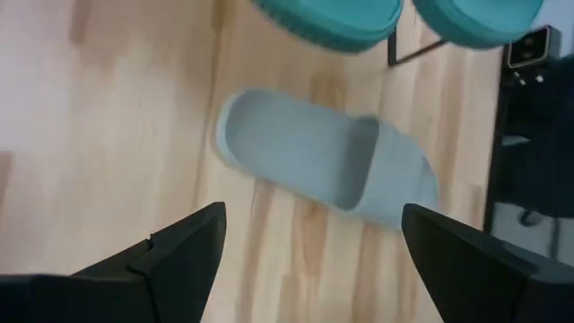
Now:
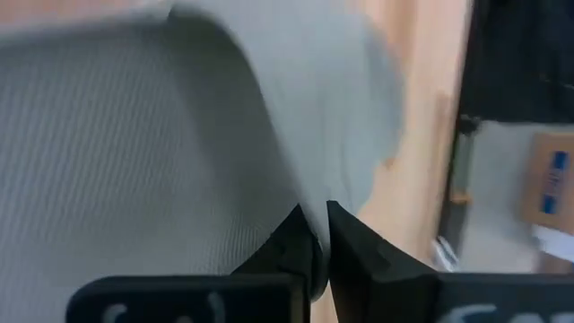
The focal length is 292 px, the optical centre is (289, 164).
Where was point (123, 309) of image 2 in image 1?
on the gripper
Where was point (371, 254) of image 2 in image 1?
on the gripper
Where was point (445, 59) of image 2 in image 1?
[469, 168]
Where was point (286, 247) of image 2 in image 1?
on the gripper
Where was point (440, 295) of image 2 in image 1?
on the gripper
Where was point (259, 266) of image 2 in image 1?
on the gripper
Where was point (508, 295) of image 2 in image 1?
on the gripper
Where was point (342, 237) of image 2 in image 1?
on the gripper
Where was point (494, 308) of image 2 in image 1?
on the gripper
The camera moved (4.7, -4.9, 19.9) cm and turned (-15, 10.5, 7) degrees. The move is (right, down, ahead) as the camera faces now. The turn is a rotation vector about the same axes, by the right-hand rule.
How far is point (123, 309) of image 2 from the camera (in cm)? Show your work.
Match in image 1: it moves with the camera, so can't triangulate
Depth ≈ 3.6 cm
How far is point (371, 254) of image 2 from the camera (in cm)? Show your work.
Match in image 1: it moves with the camera, so can't triangulate
Depth ≈ 6.6 cm
